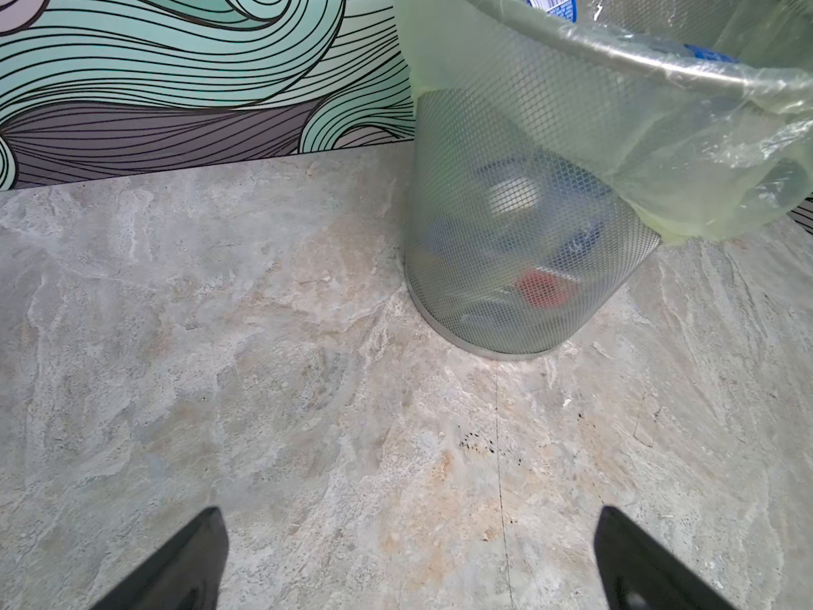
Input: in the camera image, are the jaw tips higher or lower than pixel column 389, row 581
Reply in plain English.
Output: The jaw tips are higher in the camera image.
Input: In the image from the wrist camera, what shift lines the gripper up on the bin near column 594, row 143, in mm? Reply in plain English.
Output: The horizontal and vertical correction to target the bin near column 594, row 143 is 93 millimetres right and 63 millimetres up.
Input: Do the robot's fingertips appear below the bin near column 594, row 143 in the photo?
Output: Yes.
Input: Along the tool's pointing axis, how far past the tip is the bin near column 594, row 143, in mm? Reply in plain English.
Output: In the pointing direction, the distance still to close between the jaws and the bin near column 594, row 143 is 147 millimetres.
